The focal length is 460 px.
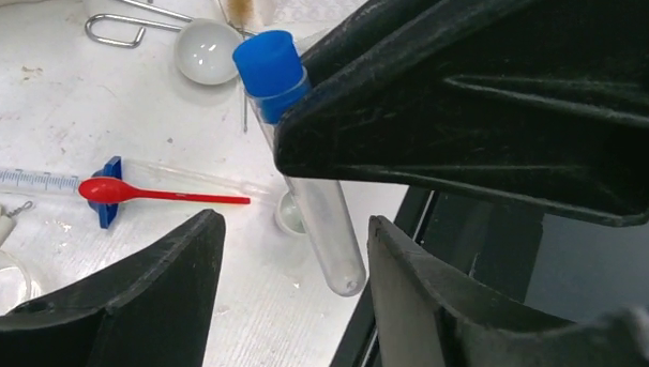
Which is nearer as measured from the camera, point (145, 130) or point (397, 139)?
point (397, 139)

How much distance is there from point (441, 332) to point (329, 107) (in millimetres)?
45

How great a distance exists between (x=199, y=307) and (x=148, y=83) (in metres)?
0.345

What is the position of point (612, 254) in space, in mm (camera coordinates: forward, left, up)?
(560, -341, -83)

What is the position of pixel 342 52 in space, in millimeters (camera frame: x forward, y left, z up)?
(100, -4, 28)

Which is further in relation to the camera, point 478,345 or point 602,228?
point 602,228

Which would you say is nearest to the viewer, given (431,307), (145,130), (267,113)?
(431,307)

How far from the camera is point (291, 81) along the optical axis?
0.300 ft

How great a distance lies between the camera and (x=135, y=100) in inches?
15.93

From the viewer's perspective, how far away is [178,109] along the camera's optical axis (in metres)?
0.416

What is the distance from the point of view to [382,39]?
0.325ft

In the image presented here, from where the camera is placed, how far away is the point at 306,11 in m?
0.490

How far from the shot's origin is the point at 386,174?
10.0 centimetres

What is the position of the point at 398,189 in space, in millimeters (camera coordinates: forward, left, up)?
(479, -76, -6)

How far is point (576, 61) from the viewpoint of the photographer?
0.088 m

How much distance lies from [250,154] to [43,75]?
0.189 m

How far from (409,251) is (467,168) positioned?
23mm

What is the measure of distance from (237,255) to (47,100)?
20.8 cm

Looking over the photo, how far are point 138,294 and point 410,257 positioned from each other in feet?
0.185

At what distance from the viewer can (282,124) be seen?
0.093 metres

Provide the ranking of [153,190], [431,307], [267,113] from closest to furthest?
1. [431,307]
2. [267,113]
3. [153,190]

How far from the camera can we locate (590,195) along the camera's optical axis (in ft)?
0.335

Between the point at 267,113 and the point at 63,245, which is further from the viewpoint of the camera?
the point at 63,245
